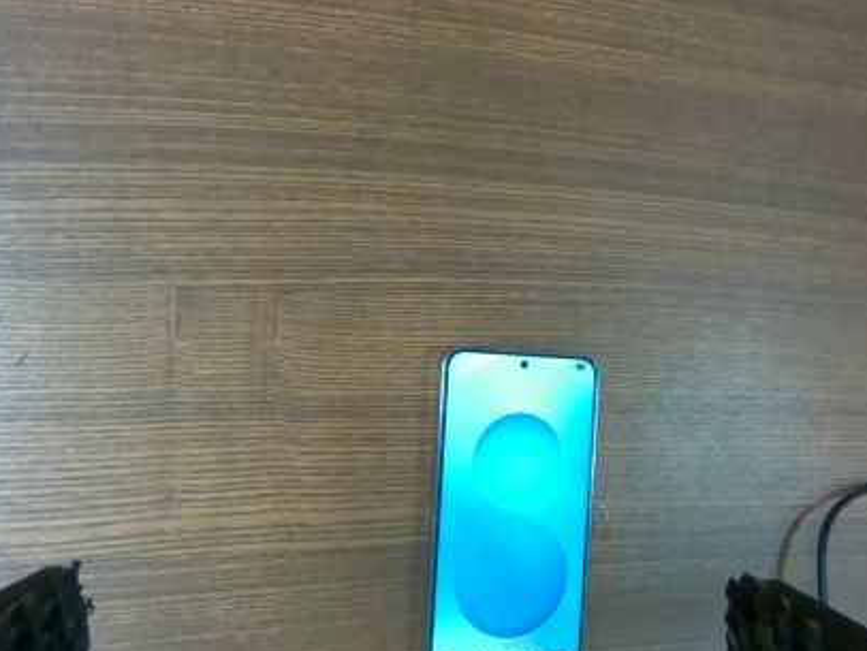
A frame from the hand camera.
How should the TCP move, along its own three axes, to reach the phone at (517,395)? right by 41mm, down by 68mm, forward by 187mm
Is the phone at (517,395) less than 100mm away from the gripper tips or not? no
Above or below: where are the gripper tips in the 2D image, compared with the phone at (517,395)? below
